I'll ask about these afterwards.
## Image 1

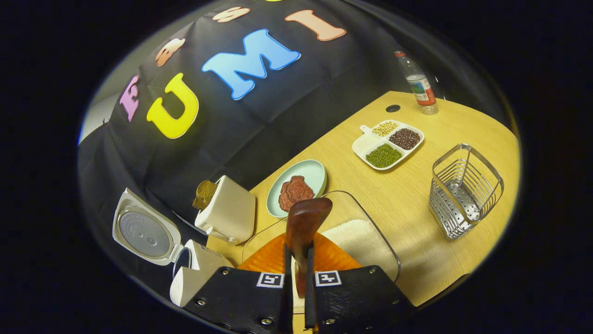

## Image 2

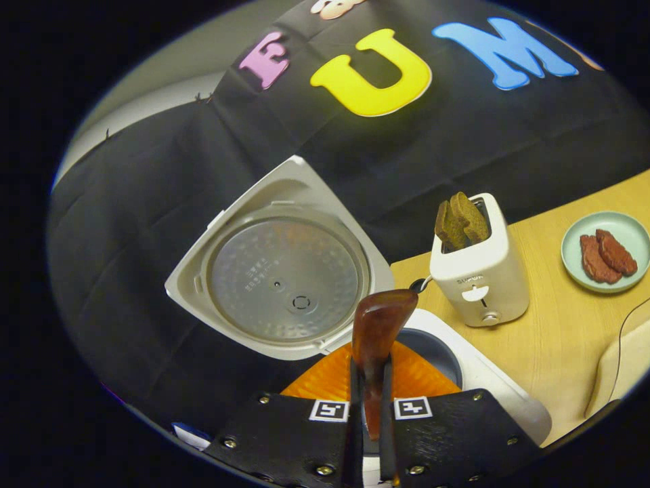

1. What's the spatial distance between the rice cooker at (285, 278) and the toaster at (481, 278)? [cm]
I get 23.7 centimeters.
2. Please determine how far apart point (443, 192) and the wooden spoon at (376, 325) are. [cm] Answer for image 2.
About 57.4 centimeters, straight-line.
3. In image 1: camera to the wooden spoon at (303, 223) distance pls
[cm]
Around 8.8 centimeters.
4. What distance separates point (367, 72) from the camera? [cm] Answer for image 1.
Approximately 47.6 centimeters.
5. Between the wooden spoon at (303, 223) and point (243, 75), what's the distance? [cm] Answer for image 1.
Looks like 64.4 centimeters.
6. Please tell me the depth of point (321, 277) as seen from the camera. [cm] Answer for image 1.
6.1 centimeters or so.
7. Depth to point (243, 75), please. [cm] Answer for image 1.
Roughly 46.1 centimeters.
